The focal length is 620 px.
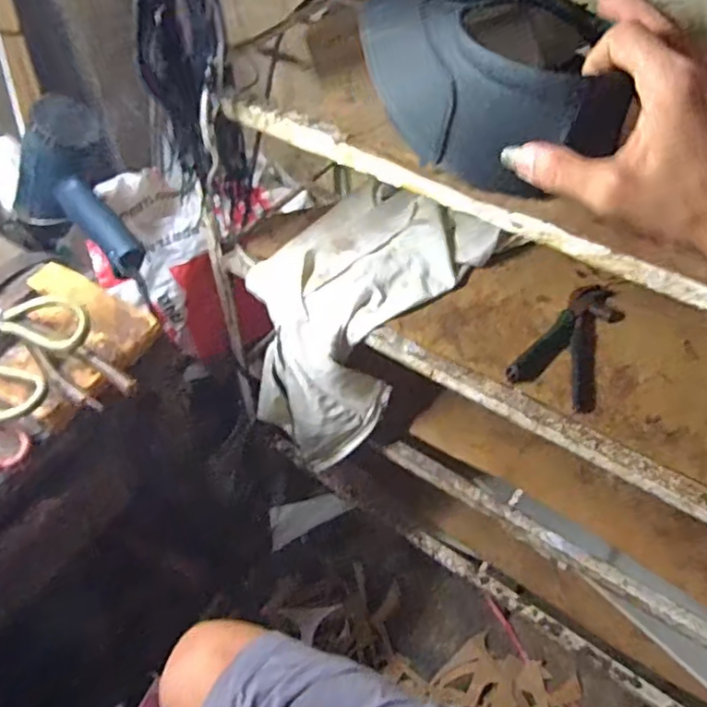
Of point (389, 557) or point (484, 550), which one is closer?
point (484, 550)

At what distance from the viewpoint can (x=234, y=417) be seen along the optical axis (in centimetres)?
104.5

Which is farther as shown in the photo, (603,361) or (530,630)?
(530,630)

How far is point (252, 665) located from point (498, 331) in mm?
404

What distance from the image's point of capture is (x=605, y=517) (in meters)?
0.786

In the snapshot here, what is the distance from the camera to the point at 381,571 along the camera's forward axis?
3.477 feet

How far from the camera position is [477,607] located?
1025mm

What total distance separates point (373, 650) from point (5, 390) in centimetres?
71.9

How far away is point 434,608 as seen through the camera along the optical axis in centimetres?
102.8

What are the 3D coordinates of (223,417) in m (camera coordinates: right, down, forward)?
(-0.214, 0.106, 1.031)

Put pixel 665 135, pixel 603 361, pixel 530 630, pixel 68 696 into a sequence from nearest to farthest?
pixel 665 135, pixel 603 361, pixel 68 696, pixel 530 630

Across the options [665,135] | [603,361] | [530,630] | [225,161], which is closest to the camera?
[665,135]

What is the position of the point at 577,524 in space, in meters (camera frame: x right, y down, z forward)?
(0.279, 0.213, 0.779)

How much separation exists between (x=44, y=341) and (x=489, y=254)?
0.486m

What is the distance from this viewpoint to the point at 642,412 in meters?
0.613

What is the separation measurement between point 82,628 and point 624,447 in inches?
30.52

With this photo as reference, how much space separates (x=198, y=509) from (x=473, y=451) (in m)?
0.449

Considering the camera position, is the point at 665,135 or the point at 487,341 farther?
the point at 487,341

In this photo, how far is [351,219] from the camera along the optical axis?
78.9 cm

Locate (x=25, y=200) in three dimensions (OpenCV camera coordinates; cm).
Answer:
(-37.3, -17.4, 71.1)

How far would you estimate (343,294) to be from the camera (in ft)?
2.315

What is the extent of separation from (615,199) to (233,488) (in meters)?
0.839

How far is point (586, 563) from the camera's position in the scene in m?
0.733
